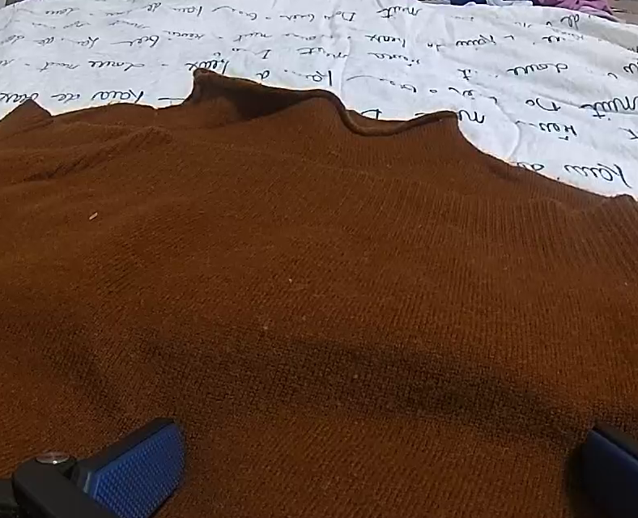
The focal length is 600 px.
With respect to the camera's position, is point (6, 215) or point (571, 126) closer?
point (6, 215)

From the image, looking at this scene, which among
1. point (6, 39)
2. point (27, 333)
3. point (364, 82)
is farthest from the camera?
point (6, 39)

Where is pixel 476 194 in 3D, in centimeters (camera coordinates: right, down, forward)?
(7.1, -2.9, 26.5)

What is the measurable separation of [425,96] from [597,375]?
275 millimetres

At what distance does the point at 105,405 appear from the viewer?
14.4 centimetres

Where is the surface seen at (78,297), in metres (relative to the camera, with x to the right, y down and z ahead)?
(-0.074, 0.011, 0.174)

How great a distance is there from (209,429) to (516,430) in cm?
7.5

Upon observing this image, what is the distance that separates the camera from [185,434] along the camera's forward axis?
0.14 m

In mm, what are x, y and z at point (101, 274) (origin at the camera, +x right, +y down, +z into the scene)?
(-69, 4, 183)

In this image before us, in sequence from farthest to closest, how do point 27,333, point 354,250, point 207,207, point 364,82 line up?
1. point 364,82
2. point 207,207
3. point 354,250
4. point 27,333

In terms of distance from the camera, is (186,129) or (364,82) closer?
(186,129)

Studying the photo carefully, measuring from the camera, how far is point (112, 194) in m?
0.24

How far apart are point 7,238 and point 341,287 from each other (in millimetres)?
130

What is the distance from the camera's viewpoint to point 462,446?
13.5cm

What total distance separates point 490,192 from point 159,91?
235 millimetres

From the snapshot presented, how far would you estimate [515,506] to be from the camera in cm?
12.0

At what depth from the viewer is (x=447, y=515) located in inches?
4.70

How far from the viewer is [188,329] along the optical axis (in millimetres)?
166

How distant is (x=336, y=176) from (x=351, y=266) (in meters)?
0.08

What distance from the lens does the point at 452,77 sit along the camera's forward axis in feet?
1.46

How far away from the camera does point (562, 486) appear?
0.12 m

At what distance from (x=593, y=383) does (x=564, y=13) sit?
623 mm
